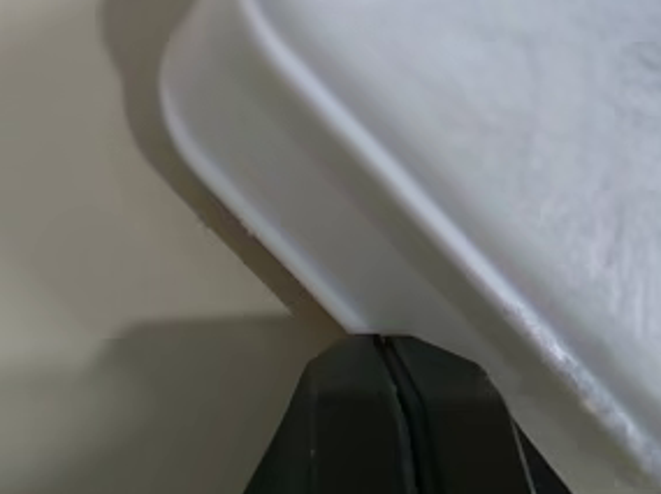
How far back from the lens is point x=553, y=490? Answer: 2.6 inches
What is the distance between the camera and point x=360, y=460? Answer: 2.7 inches
Let me know the depth of point x=189, y=22. Answer: 3.7 inches
How far off is point x=437, y=402 from whoever took this picture? Answer: 2.8 inches
How far is point x=553, y=163 from where the picture was taken? Answer: 3.5 inches
Estimate the real-world distance between point x=189, y=22 and point x=553, y=163. Answer: 1.5 inches
I'd like the distance from the camera to point x=388, y=228. Answer: 3.3 inches
Tell me the distance from the viewpoint to point x=460, y=184. Answer: 3.2 inches
